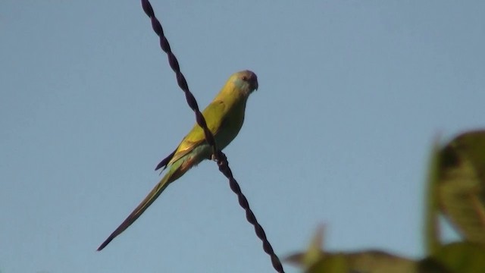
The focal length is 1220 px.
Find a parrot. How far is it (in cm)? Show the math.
Pixel: (195, 139)
Edge pixels: (98, 250), (256, 76)
Size in the image = sqrt((256 - 98)^2 + (250 - 76)^2) = 235 px
Real size: about 25.0 cm
Distance from the camera = focal length * real size / size in the image = 1220 * 25.0 / 235 = 129.8 cm
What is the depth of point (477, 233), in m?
0.527
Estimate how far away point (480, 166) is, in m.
0.526
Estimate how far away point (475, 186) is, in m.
0.527
